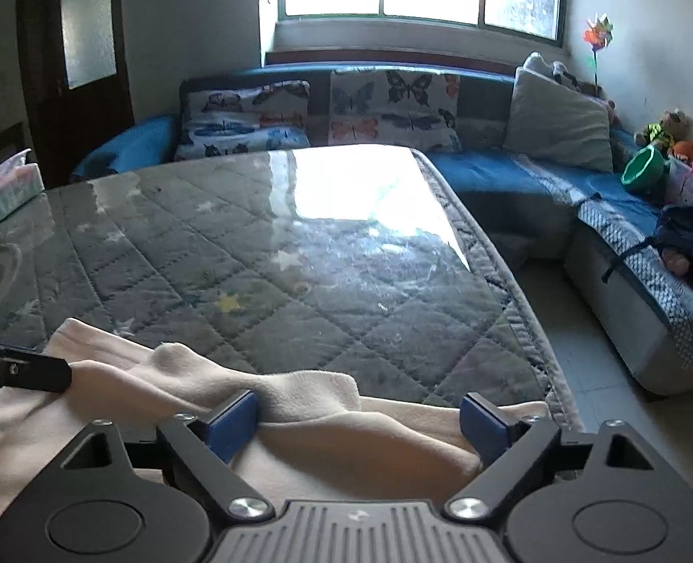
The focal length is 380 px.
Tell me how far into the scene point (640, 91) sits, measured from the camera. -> Approximately 1.43 m
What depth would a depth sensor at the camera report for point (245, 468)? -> Approximately 0.12 m
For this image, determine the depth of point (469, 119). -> Approximately 1.67 m
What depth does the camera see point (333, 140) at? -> Approximately 1.61 m
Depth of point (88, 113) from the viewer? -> Approximately 1.84 m
